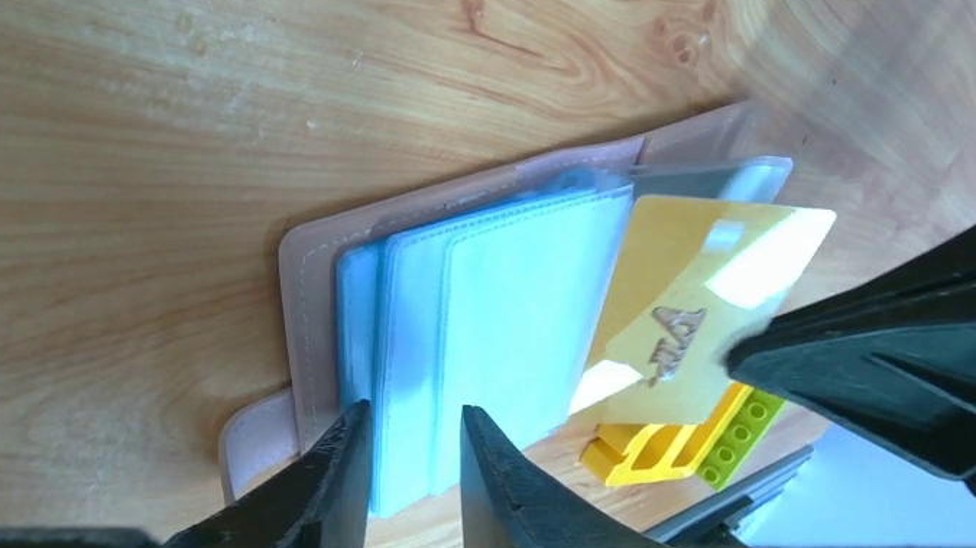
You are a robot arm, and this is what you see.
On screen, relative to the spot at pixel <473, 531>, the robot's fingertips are higher.
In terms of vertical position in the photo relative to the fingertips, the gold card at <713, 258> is further up.
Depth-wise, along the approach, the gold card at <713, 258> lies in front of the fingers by 4 cm.
